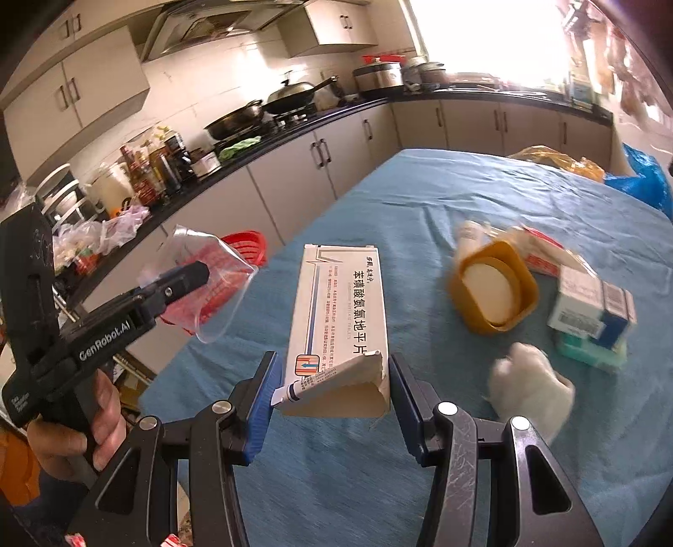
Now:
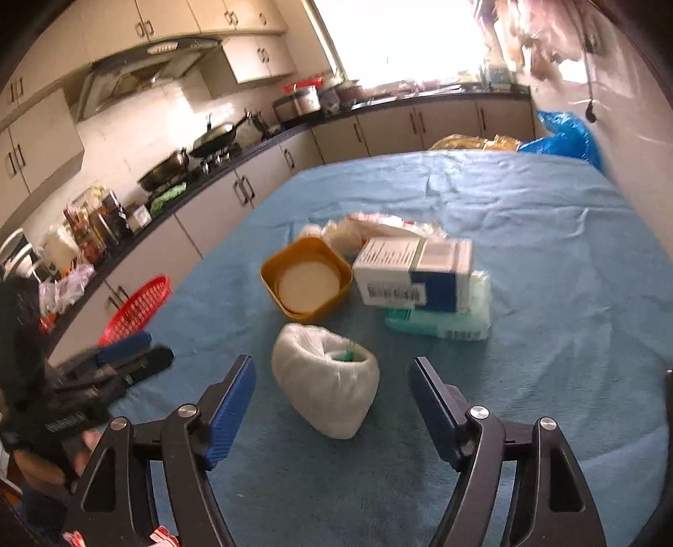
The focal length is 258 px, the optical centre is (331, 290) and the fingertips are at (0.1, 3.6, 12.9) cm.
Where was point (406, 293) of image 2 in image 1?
[589, 327]
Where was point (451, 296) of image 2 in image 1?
[614, 337]
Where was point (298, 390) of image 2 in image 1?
[535, 412]
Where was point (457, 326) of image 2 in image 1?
[608, 360]
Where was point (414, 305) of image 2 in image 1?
[587, 336]
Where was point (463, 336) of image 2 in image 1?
[609, 369]
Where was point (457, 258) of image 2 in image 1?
[627, 306]
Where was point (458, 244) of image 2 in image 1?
[624, 292]
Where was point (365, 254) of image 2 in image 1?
[567, 282]
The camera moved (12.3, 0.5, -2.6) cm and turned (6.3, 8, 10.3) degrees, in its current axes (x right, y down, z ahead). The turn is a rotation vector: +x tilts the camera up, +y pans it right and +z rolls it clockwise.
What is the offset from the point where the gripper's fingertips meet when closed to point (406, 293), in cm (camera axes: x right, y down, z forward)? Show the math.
In image 1: (589, 327)
Lens distortion: too large to triangulate
Depth ~ 16.1 cm
Right of the camera = (x - centre x) * depth / focal length = (406 - 331) * 16.1 / 258 = 4.7 cm
Down from the camera = (y - centre y) * depth / focal length = (293 - 290) * 16.1 / 258 = 0.2 cm
Offset = (right, down, depth) - fingertips = (4.7, 0.2, 16.1) - (0.1, 3.6, 12.9) = (4.6, -3.4, 3.2) cm
If I closed now, would that point be between the fingertips? no
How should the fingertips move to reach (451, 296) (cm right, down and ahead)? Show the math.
In image 1: (614, 337)
Lens distortion: too large to triangulate
Depth ~ 14.5 cm
Right of the camera ~ 7.3 cm
Down from the camera ~ 0.4 cm
Offset = (right, down, depth) - fingertips = (7.3, 0.4, 14.5) - (0.1, 3.6, 12.9) = (7.2, -3.2, 1.6) cm
If I closed now, would that point be between the fingertips? no
